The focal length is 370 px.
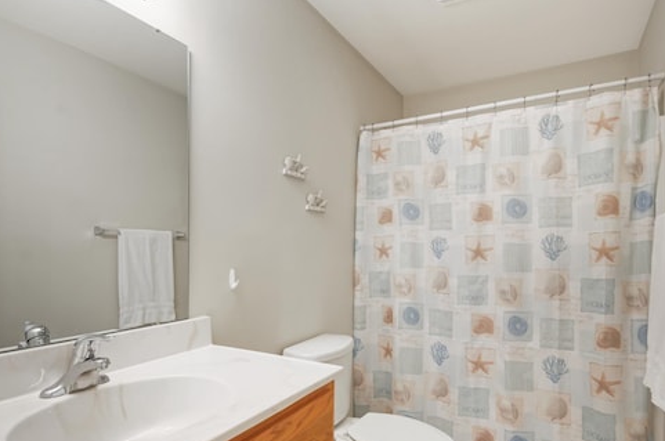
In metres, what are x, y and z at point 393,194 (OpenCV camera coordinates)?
(0.37, -0.15, 2.19)

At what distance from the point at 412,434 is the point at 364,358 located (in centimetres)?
79

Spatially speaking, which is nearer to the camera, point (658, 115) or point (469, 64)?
point (658, 115)

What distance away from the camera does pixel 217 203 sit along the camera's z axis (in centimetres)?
136

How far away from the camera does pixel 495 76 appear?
264 cm

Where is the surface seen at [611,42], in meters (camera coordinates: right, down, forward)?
(1.63, -1.03, 2.19)

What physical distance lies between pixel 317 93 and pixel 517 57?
136 centimetres

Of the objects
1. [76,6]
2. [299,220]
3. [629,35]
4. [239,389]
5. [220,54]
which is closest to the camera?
[239,389]

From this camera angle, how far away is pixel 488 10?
1.93 meters

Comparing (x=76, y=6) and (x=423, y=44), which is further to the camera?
(x=423, y=44)

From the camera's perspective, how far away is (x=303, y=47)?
6.14 ft

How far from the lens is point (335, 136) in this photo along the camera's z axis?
2.09 meters

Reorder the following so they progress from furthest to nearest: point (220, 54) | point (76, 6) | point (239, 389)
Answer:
point (220, 54), point (76, 6), point (239, 389)

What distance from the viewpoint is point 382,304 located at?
7.09 feet

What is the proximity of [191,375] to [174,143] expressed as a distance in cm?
74

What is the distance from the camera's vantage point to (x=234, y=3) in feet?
4.88

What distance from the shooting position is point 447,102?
284cm

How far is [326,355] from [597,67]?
2.45 metres

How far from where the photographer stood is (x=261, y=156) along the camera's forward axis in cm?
157

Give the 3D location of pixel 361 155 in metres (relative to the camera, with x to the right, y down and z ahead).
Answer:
(0.18, -0.39, 2.28)

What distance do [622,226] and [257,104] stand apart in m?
1.68

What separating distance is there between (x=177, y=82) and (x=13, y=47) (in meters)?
0.43

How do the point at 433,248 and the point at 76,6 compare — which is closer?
the point at 76,6
